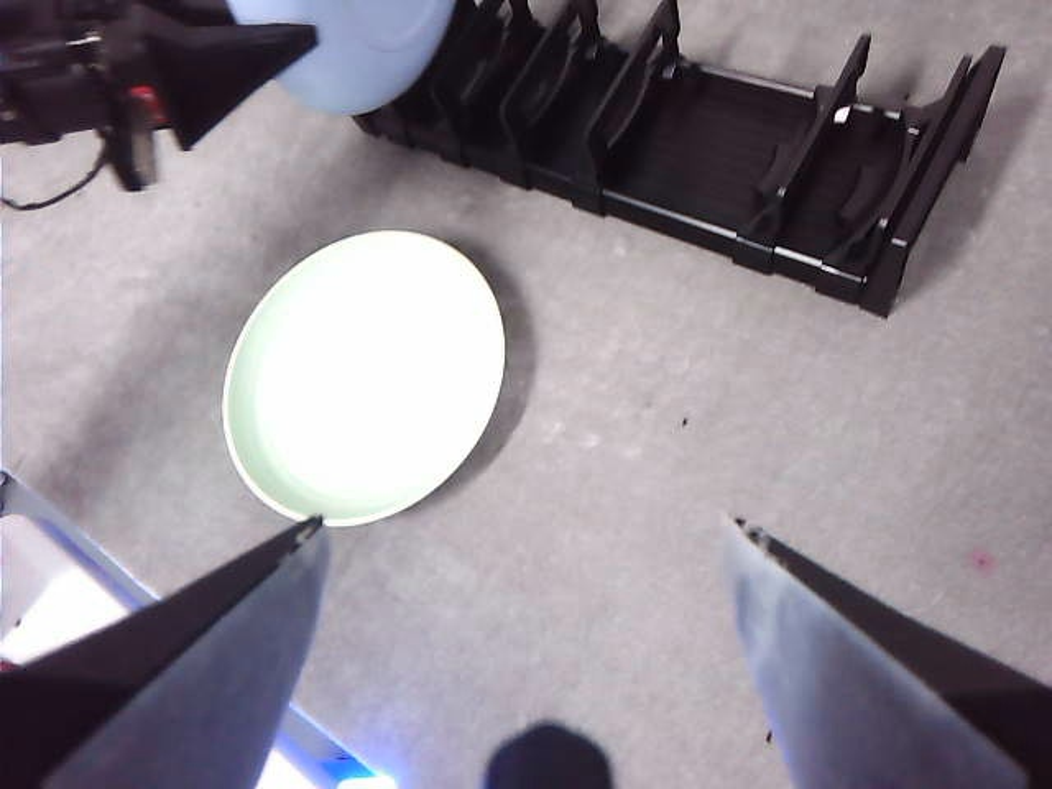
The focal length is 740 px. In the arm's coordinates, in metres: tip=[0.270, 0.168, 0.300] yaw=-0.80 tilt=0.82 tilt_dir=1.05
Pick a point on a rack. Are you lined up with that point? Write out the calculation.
Rack: at (707, 140)
Going straight down, the gripper lands at: (687, 651)
Offset right in the image ≈ 0.037 m
Offset up in the image ≈ 0.303 m
Image right, in the arm's axes = (cos(yaw), sin(yaw)) = (cos(-0.80), sin(-0.80)) = (0.697, -0.717)
Image up, in the arm's axes = (-sin(yaw), cos(yaw)) = (0.717, 0.697)
Move = offset right × image right + offset up × image up = 0.037 × (0.697, -0.717) + 0.303 × (0.717, 0.697) = (0.243, 0.185) m
New position = tip + move = (0.270, 0.168) + (0.243, 0.185) = (0.513, 0.353) m
Distance to move = √(0.243² + 0.185²) = 0.305 m
Lined up (within 0.02 m)? 0.305 ≥ 0.02, so no
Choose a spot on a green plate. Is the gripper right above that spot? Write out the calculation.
Green plate: at (365, 375)
Going straight down, the gripper lands at: (687, 651)
Offset right in the image ≈ -0.201 m
Offset up in the image ≈ 0.178 m
Image right, in the arm's axes = (cos(yaw), sin(yaw)) = (cos(-0.80), sin(-0.80)) = (0.697, -0.717)
Image up, in the arm's axes = (-sin(yaw), cos(yaw)) = (0.717, 0.697)
Move = offset right × image right + offset up × image up = -0.201 × (0.697, -0.717) + 0.178 × (0.717, 0.697) = (-0.012, 0.268) m
New position = tip + move = (0.270, 0.168) + (-0.012, 0.268) = (0.258, 0.436) m
Distance to move = √((-0.012)² + 0.268²) = 0.268 m
Lined up (within 0.02 m)? 0.268 ≥ 0.02, so no
